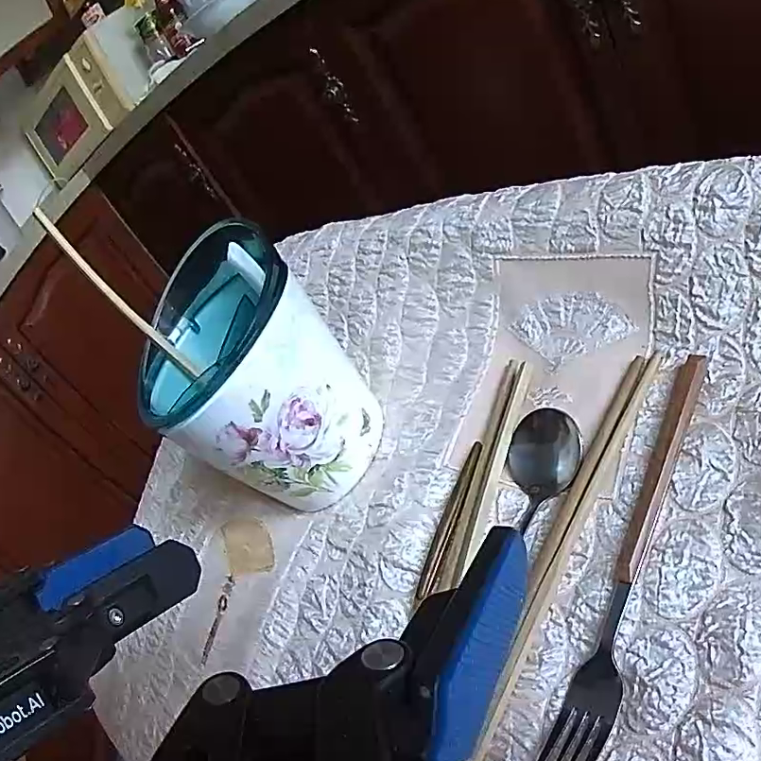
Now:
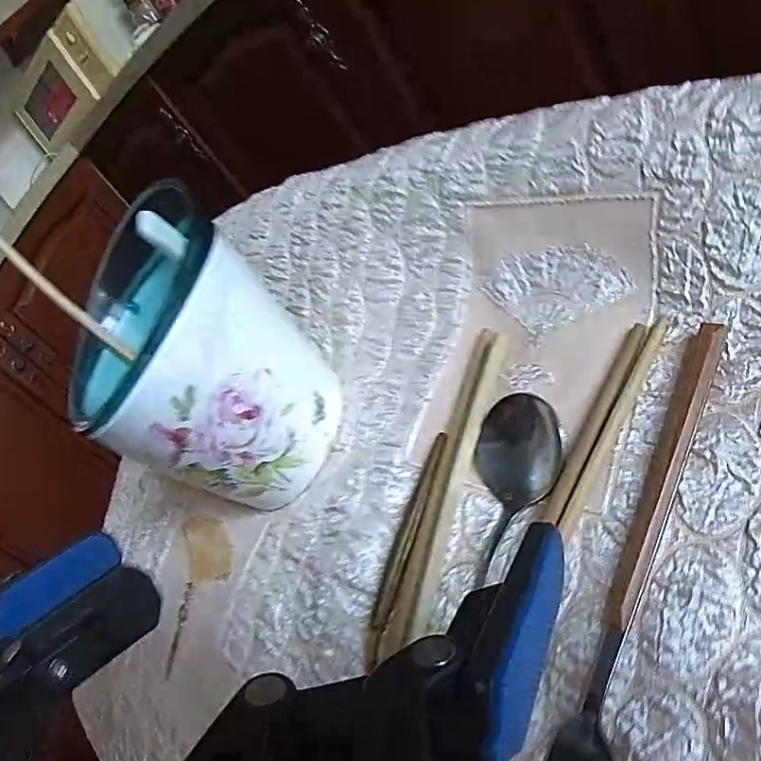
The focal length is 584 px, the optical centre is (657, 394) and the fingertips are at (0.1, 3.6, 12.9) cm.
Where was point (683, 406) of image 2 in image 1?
[674, 418]
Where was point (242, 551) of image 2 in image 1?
[285, 546]
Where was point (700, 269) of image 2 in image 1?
[688, 314]
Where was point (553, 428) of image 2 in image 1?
[574, 433]
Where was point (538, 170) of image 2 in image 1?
[557, 232]
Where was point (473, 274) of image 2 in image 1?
[500, 315]
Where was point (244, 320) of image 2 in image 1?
[311, 342]
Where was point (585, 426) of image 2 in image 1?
[597, 434]
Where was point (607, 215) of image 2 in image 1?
[613, 270]
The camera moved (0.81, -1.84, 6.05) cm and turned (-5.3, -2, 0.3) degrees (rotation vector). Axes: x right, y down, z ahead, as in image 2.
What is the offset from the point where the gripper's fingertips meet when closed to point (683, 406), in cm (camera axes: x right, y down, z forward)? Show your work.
Same point in image 1: (674, 418)
Lens distortion: small
Without the rotation = (674, 418) rotated by (5.3, 2, -0.3) degrees = (694, 364)
Parallax in y = 364 − 406 = -42 px
Pixels from centre = 364 − 394 = -30 px
Depth = (focal length × move down − pixels from centre × move ahead) / parallax = (584 × (-1.84) − (-30) × 6.05) / (-42) = (-1074.56 − (-181.5)) / (-42) = -893.06 / (-42) = 21.3 cm
Right of the camera = (x − centre x) × depth / focal length = (683 − 657) × 21.3 / 584 = 0.9 cm
Down from the camera = (y − centre y) × depth / focal length = (406 − 394) × 21.3 / 584 = 0.4 cm
Offset = (right, down, depth) − fingertips = (0.9, 0.4, 21.3) − (0.1, 3.6, 12.9) = (0.8, -3.2, 8.4) cm
If I closed now, would that point be between the fingertips? no
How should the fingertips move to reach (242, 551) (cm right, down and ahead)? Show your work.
Same point in image 1: (285, 546)
Lens distortion: too large to triangulate
Estimated depth ≈ 23.9 cm
Right of the camera ≈ -21.6 cm
Down from the camera ≈ 8.2 cm
Offset = (right, down, depth) − fingertips = (-21.6, 8.2, 23.9) − (0.1, 3.6, 12.9) = (-21.7, 4.6, 11.0) cm
If I closed now, would that point be between the fingertips? no
